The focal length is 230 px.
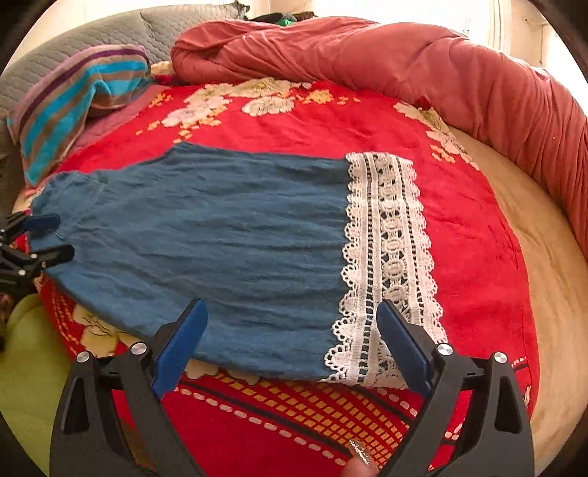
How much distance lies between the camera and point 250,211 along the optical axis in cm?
18.1

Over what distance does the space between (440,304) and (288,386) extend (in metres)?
0.109

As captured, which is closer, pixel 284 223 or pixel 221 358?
pixel 221 358

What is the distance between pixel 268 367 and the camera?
0.102 m

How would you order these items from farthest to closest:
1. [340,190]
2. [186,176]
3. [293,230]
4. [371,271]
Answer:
[186,176]
[340,190]
[293,230]
[371,271]

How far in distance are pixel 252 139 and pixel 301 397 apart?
12.35 inches

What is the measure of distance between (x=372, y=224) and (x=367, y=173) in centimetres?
6.6

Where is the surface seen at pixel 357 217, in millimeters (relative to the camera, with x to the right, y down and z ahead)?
(50, -19, 169)

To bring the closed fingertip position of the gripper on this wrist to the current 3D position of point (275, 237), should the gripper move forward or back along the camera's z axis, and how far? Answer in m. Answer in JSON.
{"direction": "forward", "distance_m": 0.034}

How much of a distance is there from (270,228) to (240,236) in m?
0.023

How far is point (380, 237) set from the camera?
0.155 metres

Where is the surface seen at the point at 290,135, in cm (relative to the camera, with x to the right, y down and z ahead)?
(-0.2, -15.5, 30.4)

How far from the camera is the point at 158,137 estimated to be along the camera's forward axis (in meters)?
0.336

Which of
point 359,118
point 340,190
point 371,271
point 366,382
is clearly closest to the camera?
point 366,382

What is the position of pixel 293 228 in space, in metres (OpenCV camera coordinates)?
(0.001, -0.010, 0.168)

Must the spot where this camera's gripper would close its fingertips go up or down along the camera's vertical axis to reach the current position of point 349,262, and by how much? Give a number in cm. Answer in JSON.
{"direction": "up", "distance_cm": 2.3}

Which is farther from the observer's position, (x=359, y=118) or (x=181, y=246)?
(x=359, y=118)

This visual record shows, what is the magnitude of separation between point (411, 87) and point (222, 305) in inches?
23.28

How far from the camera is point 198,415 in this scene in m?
0.092

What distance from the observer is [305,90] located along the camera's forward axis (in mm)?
456

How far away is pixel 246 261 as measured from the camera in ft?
0.493

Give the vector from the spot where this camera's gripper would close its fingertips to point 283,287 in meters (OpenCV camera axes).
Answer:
(-0.006, -0.008, 0.009)

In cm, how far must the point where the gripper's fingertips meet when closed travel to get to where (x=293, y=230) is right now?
5.8

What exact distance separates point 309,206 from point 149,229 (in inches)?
5.45

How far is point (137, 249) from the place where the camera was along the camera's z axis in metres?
0.153

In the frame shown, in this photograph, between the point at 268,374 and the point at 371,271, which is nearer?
the point at 268,374

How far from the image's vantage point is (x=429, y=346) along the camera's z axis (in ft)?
0.228
